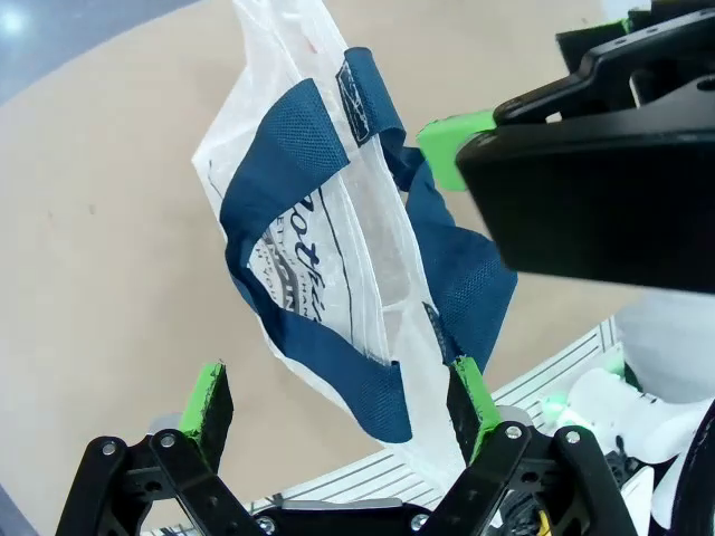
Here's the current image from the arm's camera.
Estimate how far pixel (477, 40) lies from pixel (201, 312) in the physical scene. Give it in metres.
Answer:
around 0.478 metres
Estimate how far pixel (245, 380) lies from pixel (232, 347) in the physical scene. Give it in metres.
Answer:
around 0.041 metres
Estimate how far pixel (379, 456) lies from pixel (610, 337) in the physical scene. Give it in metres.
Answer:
around 0.546 metres
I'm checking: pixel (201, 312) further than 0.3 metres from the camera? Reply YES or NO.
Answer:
YES
